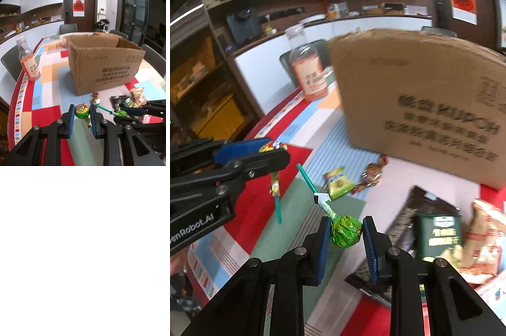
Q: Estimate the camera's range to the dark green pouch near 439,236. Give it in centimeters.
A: Approx. 10.9cm
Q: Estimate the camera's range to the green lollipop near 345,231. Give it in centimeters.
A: Approx. 9.9cm
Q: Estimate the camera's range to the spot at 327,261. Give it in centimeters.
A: Approx. 14.7cm
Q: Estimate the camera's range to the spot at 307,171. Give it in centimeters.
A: Approx. 22.8cm
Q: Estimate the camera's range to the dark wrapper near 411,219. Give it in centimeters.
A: Approx. 13.7cm
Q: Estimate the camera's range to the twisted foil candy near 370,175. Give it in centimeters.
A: Approx. 18.1cm
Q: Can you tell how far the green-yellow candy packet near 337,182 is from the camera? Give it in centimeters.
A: Approx. 18.6cm
